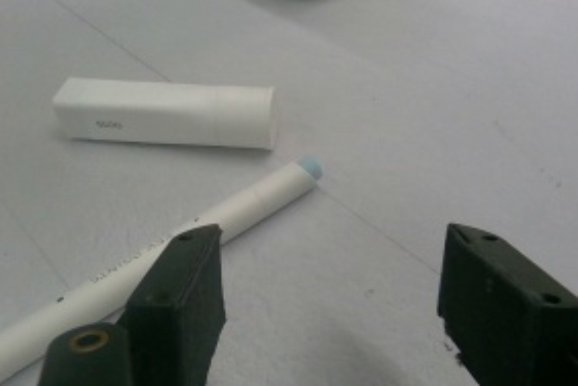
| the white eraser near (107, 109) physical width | 2.4 cm |
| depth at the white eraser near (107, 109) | 17.4 cm |
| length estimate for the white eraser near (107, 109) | 8.8 cm |
